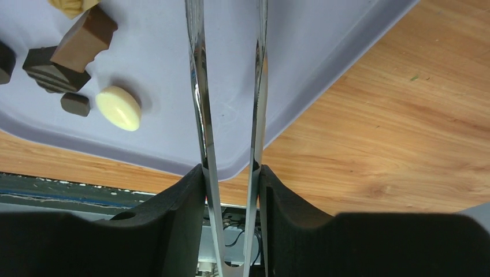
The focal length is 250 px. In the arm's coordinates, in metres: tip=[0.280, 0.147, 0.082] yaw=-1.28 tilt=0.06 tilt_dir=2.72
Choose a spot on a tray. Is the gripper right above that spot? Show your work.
Tray: pixel (322, 32)
Going straight down, the gripper lands at: (238, 99)
Gap right in the picture ≈ 0.048 m
Gap up in the picture ≈ 0.056 m
Picture right, in the arm's axes = (cos(yaw), sin(yaw)) = (cos(-1.28), sin(-1.28)) = (0.287, -0.958)
Picture up, in the arm's axes = (-sin(yaw), cos(yaw)) = (0.958, 0.287)
Move = gap right × picture right + gap up × picture up = 0.048 × (0.287, -0.958) + 0.056 × (0.958, 0.287) = (0.067, -0.030) m
Goal = tip + move = (0.280, 0.147) + (0.067, -0.030) = (0.347, 0.117) m
Length of the move = √(0.067² + (-0.030)²) = 0.073 m
Lined up (within 0.02 m)? 0.073 ≥ 0.02, so no
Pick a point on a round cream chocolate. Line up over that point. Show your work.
Round cream chocolate: pixel (118, 105)
Going straight down, the gripper lands at: (238, 99)
Gap right in the picture ≈ -0.083 m
Gap up in the picture ≈ 0.007 m (measured in the arm's xy plane; from this camera angle, the point appears below the landing spot)
Picture right, in the arm's axes = (cos(yaw), sin(yaw)) = (cos(-1.28), sin(-1.28)) = (0.287, -0.958)
Picture up, in the arm's axes = (-sin(yaw), cos(yaw)) = (0.958, 0.287)
Move = gap right × picture right + gap up × picture up = -0.083 × (0.287, -0.958) + 0.007 × (0.958, 0.287) = (-0.017, 0.082) m
Goal = tip + move = (0.280, 0.147) + (-0.017, 0.082) = (0.263, 0.229) m
Length of the move = √((-0.017)² + 0.082²) = 0.084 m
Already lined up (within 0.02 m)? 0.084 ≥ 0.02, so no
